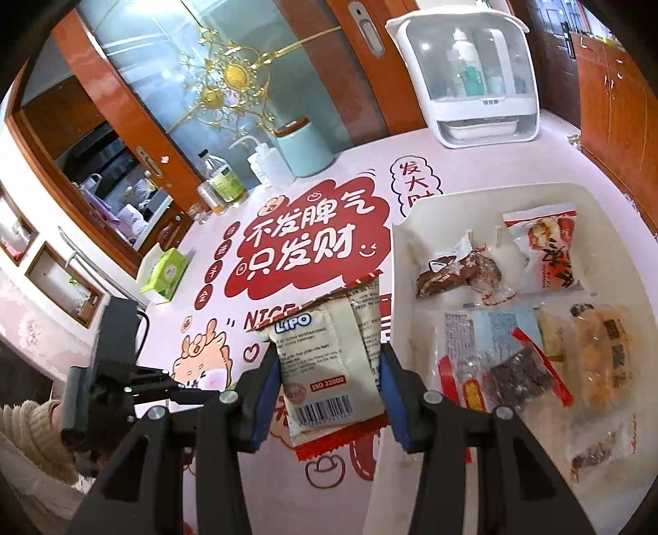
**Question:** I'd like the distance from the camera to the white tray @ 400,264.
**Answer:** Approx. 22.1 centimeters.

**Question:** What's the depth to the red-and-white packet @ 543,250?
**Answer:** Approx. 17.5 centimeters.

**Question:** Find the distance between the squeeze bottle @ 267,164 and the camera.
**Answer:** Approx. 55.7 centimeters.

